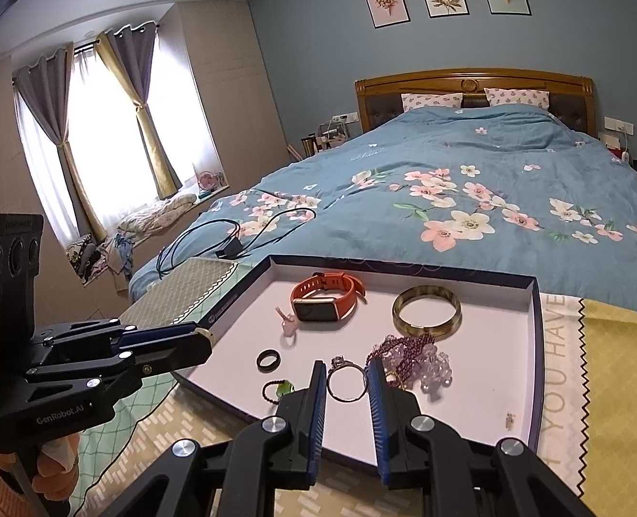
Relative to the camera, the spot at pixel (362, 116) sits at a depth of 2.24 m.
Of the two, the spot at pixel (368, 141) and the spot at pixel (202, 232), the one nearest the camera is the spot at pixel (202, 232).
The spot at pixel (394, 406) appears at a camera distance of 0.08 m.
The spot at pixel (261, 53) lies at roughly 2.46 m from the camera.
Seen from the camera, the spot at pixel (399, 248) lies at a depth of 0.49 m.
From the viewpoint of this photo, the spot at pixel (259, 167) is 2.74 m away.
